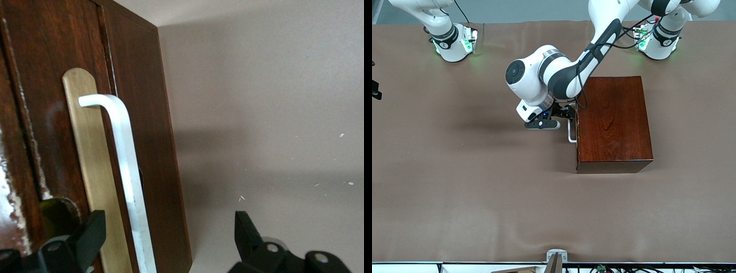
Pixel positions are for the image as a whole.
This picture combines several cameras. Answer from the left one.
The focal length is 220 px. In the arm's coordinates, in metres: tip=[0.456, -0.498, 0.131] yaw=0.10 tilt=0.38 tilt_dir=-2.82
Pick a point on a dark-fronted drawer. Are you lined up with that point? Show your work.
Dark-fronted drawer: at (33, 143)
Spot straight below the gripper: (214, 168)
Offset right in the image ≈ -0.059 m
Offset up in the image ≈ 0.066 m
Image right, in the arm's axes = (cos(yaw), sin(yaw)) = (cos(0.10), sin(0.10)) = (0.995, 0.100)
Image up, in the arm's axes = (-sin(yaw), cos(yaw)) = (-0.100, 0.995)
Move = offset right × image right + offset up × image up = -0.059 × (0.995, 0.100) + 0.066 × (-0.100, 0.995) = (-0.065, 0.060) m
Goal = tip + move = (0.456, -0.498) + (-0.065, 0.060) = (0.391, -0.438) m
Length of the move = √((-0.065)² + 0.060²) = 0.088 m
Lined up (within 0.02 m)? 0.088 ≥ 0.02, so no
